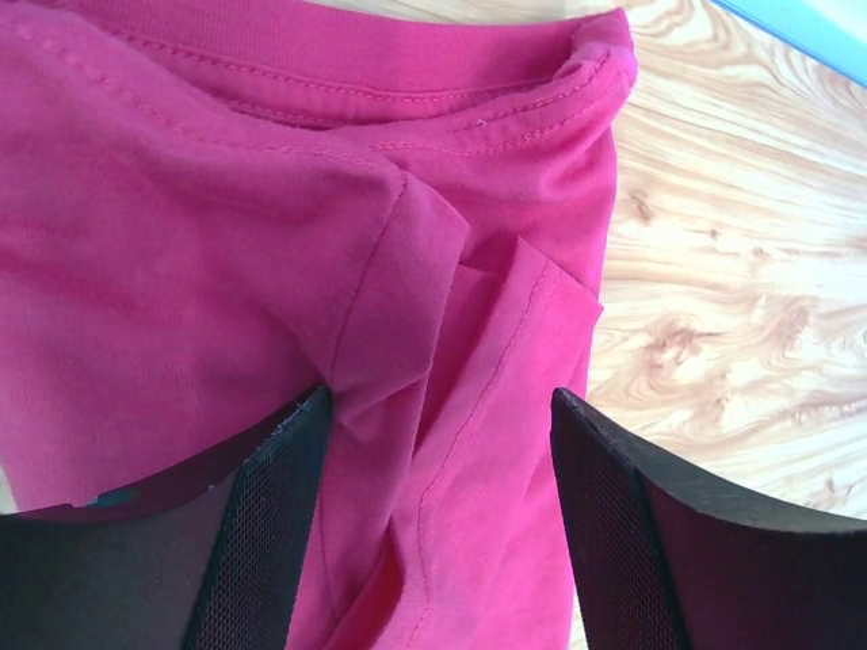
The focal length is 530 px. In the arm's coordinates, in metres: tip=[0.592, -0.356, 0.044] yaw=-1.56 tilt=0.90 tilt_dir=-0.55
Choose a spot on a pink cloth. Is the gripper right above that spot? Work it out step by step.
Pink cloth: at (266, 197)
Going straight down, the gripper lands at: (420, 393)
Error right in the image: about -0.044 m
Error up in the image: about 0.053 m
Image right, in the arm's axes = (cos(yaw), sin(yaw)) = (cos(-1.56), sin(-1.56)) = (0.011, -1.000)
Image up, in the arm's axes = (-sin(yaw), cos(yaw)) = (1.000, 0.011)
Move = error right * image right + error up * image up = -0.044 * (0.011, -1.000) + 0.053 * (1.000, 0.011) = (0.053, 0.045) m
New position = tip + move = (0.592, -0.356) + (0.053, 0.045) = (0.645, -0.311) m
Length of the move = sqrt(0.053^2 + 0.045^2) = 0.070 m
Lined up (within 0.02 m)? 0.070 >= 0.02, so no
